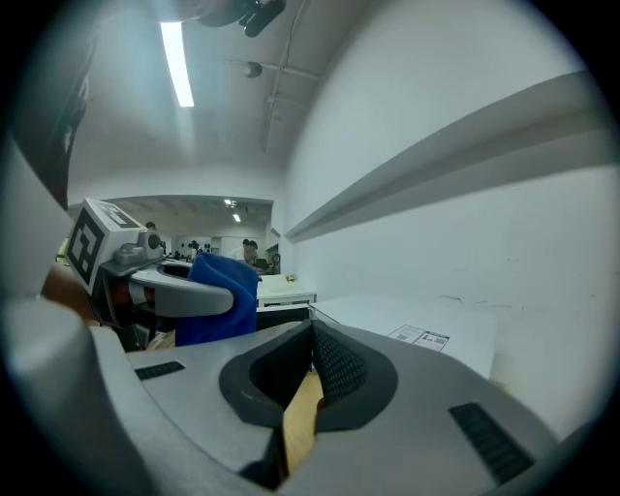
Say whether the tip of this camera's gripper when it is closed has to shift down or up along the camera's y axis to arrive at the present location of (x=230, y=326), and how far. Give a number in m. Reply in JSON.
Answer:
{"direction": "down", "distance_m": 0.029}

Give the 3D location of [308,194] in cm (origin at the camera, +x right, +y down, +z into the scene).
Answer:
(-2.8, -49.9, 131.0)

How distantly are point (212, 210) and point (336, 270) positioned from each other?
4660 millimetres

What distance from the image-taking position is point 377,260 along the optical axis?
72.3cm

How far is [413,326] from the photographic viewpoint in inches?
9.31

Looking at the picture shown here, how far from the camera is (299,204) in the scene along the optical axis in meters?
1.577

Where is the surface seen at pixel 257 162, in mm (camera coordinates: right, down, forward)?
(-1031, -1626, 2447)

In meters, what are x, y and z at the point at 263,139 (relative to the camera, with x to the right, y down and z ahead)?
(-0.872, -1.997, 2.245)

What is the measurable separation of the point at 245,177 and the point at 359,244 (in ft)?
8.074

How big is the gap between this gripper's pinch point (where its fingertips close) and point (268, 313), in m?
0.323

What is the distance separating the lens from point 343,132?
73.8 cm

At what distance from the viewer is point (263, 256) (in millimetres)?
4562

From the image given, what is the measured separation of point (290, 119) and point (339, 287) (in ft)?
7.677

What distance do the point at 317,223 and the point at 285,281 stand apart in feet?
3.055

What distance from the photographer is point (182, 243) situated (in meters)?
3.749

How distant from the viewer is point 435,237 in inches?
17.32

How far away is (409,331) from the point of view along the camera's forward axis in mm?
220

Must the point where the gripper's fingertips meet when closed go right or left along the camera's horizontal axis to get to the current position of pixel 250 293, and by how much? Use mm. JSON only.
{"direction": "left", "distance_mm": 60}

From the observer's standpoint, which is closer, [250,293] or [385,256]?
[250,293]

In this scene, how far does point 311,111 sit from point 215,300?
77.90 inches

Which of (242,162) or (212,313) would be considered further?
(242,162)

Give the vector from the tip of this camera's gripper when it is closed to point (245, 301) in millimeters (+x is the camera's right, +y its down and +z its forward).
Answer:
(-61, 3, 32)

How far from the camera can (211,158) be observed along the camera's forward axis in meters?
2.126

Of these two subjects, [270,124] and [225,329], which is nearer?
[225,329]

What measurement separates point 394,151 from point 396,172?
124 millimetres

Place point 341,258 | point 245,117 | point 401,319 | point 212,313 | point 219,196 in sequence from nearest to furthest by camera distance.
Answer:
point 212,313, point 401,319, point 341,258, point 245,117, point 219,196

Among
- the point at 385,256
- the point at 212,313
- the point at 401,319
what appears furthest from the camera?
the point at 385,256
